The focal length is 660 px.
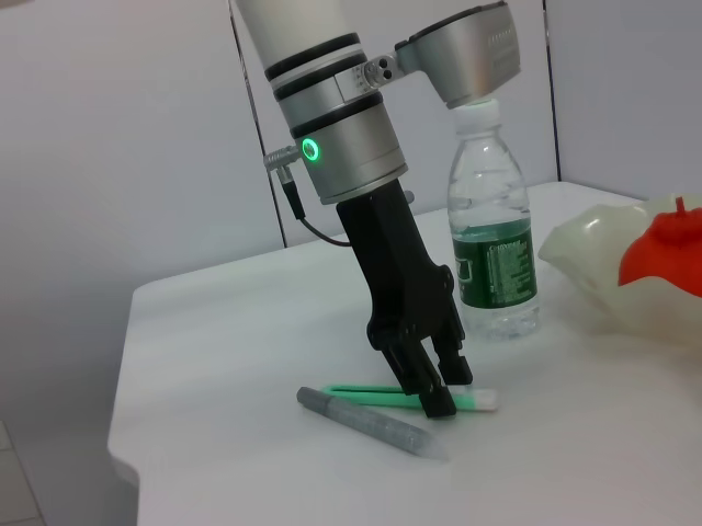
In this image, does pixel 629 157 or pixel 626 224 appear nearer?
pixel 626 224

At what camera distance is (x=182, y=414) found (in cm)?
49.1

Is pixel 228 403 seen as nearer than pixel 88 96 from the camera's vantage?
Yes

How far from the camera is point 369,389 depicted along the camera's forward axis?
0.466 meters

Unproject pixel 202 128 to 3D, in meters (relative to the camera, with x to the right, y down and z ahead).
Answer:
(-0.190, -0.166, 0.814)

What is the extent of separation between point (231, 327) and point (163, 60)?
347 mm

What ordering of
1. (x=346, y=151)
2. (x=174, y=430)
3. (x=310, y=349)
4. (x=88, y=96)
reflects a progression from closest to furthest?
(x=346, y=151) → (x=174, y=430) → (x=310, y=349) → (x=88, y=96)

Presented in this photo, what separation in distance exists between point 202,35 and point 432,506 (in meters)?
0.629

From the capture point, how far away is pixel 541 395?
43.2 cm

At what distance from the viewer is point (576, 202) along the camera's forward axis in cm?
83.3

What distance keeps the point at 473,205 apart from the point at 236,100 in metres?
0.436

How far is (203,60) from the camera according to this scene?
2.602 ft

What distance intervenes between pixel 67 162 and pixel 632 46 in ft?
2.142

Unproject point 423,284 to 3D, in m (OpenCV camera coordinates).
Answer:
(0.039, 0.012, 0.391)

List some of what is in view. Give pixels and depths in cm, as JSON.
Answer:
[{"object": "grey glue pen", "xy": [368, 423], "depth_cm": 41.4}, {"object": "bottle", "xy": [495, 236], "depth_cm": 48.2}, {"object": "slim green art knife", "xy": [373, 396], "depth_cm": 45.7}]

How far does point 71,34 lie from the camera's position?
0.749m

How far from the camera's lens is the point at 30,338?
32.59 inches

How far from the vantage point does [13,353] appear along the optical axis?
0.828 m
